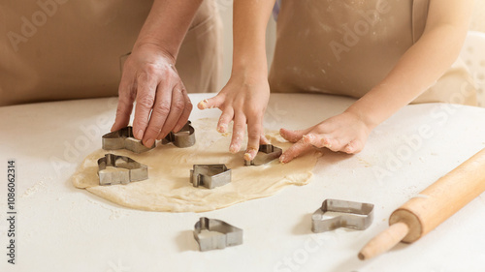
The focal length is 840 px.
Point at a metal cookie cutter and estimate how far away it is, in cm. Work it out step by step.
Location: (344, 219)
Edge pixels: (311, 219), (372, 212)
Apparent size = sqrt((372 - 311)^2 + (219 - 212)^2) = 61 px
True size ≈ 7.8 cm
Distance = focal length * true size / apparent size = 840 * 7.8 / 61 = 107.4 cm
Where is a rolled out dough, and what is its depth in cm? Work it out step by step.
Location: (178, 173)
Edge pixels: (74, 183), (314, 164)
Apparent size = sqrt((314 - 74)^2 + (183 - 164)^2) = 241 px
True size ≈ 34.2 cm
Distance = focal length * true size / apparent size = 840 * 34.2 / 241 = 119.2 cm
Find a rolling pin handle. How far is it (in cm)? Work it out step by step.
Location: (384, 241)
Edge pixels: (359, 257), (407, 226)
Apparent size = sqrt((407 - 359)^2 + (257 - 226)^2) = 57 px
True size ≈ 6.7 cm
Distance = focal length * true size / apparent size = 840 * 6.7 / 57 = 98.7 cm
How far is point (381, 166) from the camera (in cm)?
122.2
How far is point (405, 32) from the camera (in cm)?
141.9
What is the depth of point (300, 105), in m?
1.492
